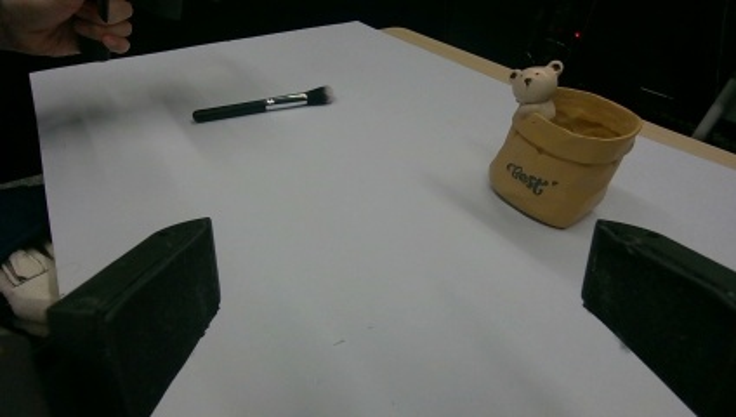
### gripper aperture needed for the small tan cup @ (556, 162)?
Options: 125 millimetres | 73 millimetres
73 millimetres

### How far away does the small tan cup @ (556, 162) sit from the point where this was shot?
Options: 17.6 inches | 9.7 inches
9.7 inches

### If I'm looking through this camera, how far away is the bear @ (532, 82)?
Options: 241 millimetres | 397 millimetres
241 millimetres

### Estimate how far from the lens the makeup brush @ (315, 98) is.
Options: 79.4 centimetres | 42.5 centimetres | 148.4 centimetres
42.5 centimetres

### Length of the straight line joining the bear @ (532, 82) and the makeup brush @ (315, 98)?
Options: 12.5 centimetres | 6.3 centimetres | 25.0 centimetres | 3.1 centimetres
25.0 centimetres

